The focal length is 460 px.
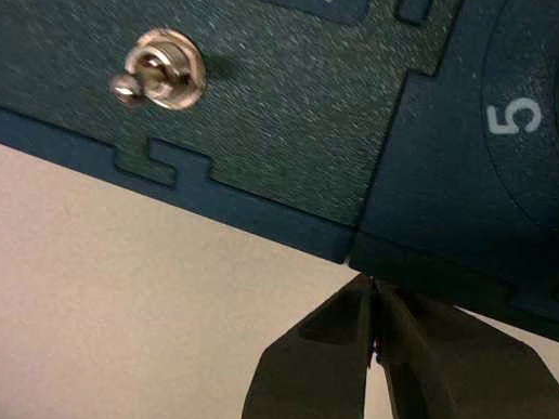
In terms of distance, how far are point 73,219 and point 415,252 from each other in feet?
0.679

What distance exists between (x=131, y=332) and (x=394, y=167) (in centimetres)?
22.4

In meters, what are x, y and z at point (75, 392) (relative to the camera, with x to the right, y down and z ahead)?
(-0.128, 0.117, 0.315)

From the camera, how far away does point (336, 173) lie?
0.103 meters

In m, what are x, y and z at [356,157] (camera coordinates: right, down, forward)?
(0.017, -0.011, 0.099)

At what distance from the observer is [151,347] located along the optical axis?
27.6 cm

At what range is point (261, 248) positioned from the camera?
0.742 feet

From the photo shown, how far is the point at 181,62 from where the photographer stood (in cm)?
10.0

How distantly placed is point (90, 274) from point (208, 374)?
85 mm

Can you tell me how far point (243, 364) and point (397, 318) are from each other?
0.173 metres

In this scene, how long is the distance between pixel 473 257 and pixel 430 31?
0.050m

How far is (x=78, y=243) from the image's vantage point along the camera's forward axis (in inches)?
10.38

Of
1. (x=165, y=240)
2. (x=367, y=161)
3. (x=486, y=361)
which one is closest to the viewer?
(x=486, y=361)

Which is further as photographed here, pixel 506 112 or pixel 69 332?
pixel 69 332

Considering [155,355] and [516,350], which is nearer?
[516,350]

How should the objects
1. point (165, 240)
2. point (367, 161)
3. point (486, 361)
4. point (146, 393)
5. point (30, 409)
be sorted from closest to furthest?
point (486, 361) < point (367, 161) < point (165, 240) < point (146, 393) < point (30, 409)

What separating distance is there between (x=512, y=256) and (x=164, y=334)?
0.706 feet

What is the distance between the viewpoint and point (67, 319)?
29.0 centimetres

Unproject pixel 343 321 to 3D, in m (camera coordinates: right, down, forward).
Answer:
(0.014, 0.024, 0.098)

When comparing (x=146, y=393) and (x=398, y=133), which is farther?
(x=146, y=393)

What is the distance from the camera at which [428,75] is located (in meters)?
0.087

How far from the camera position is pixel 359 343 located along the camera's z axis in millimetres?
86

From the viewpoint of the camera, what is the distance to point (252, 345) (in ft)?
0.824
